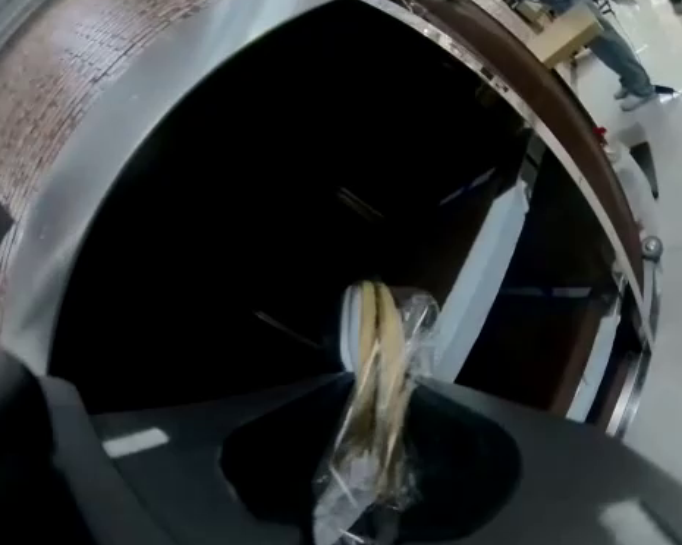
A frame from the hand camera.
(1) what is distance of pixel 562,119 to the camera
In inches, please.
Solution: 7.2 in
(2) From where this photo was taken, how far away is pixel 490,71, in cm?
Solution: 12.8 cm
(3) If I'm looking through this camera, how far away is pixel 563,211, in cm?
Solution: 18.7 cm
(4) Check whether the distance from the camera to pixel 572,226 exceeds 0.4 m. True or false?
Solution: false
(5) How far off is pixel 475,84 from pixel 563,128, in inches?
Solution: 7.9 in
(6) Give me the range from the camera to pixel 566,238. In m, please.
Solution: 0.215 m
